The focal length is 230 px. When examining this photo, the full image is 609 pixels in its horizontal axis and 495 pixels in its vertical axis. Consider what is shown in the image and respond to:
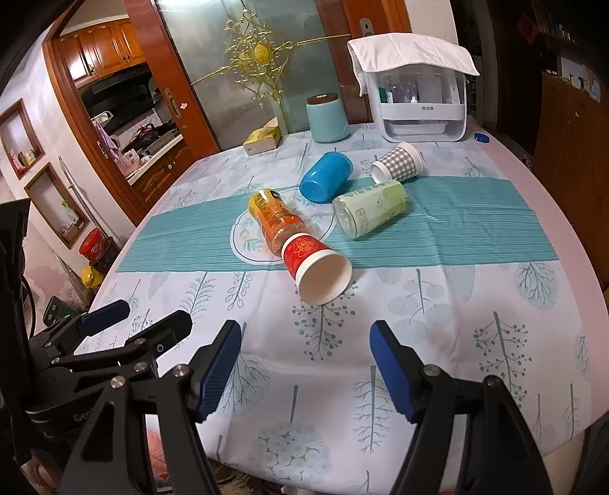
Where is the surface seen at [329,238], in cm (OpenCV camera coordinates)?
(3.8, -3.8, 36.1)

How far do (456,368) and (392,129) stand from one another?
1.829 feet

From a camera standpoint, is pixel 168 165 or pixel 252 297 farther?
pixel 168 165

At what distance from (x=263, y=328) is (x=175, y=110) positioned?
3.126 ft

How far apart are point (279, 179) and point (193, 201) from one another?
0.263 metres

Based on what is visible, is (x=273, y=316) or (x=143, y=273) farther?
(x=143, y=273)

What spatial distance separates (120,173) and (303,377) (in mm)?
1518

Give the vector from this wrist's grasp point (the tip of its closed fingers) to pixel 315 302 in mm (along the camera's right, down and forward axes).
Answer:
(12, 12, 153)

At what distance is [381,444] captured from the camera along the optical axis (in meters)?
0.167

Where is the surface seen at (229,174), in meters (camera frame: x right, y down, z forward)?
(-0.226, -0.263, 0.635)

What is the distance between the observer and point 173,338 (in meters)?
0.119

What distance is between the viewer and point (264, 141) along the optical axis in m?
0.650

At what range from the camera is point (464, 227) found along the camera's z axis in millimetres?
304

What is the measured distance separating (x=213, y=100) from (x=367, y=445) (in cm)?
102.9

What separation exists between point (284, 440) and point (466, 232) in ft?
1.225

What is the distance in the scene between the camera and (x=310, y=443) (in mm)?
185

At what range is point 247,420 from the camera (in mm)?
213

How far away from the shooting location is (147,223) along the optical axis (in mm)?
609

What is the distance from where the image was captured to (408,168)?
36.8cm

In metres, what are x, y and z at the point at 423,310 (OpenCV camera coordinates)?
(0.140, 0.057, 0.247)

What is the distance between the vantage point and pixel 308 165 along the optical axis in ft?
1.770

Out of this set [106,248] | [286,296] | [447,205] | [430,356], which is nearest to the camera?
[430,356]

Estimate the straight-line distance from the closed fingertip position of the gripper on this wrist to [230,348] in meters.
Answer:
0.046

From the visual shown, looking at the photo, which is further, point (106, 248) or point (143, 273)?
point (106, 248)

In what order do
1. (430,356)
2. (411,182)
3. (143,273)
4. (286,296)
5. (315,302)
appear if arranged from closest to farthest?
(430,356) < (315,302) < (286,296) < (411,182) < (143,273)

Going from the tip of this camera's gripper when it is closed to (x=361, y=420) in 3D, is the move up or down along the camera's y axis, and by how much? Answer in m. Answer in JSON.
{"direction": "down", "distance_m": 0.122}

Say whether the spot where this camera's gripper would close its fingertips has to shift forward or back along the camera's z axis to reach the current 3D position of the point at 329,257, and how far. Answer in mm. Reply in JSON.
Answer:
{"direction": "forward", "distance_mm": 125}
